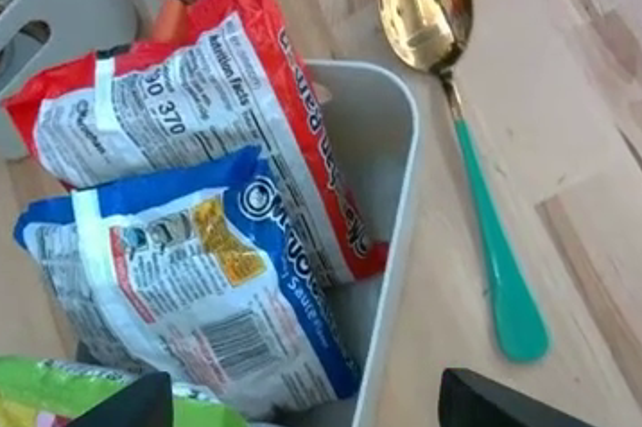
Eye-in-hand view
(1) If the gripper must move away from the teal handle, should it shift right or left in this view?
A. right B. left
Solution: B
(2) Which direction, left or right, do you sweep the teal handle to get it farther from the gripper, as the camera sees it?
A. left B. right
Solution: B
